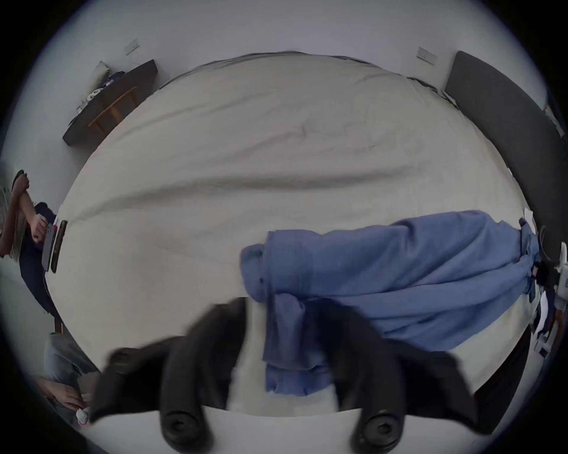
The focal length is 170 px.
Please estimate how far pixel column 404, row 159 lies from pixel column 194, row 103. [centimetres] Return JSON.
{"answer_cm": 47.9}

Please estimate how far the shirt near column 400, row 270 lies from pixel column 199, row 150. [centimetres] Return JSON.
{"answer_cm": 28.7}

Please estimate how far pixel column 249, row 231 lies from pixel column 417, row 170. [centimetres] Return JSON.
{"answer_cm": 25.3}

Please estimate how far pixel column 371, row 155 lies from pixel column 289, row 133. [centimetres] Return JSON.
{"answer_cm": 12.0}

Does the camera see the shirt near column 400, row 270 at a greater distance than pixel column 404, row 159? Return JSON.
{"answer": false}

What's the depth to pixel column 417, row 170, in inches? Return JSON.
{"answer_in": 7.5}

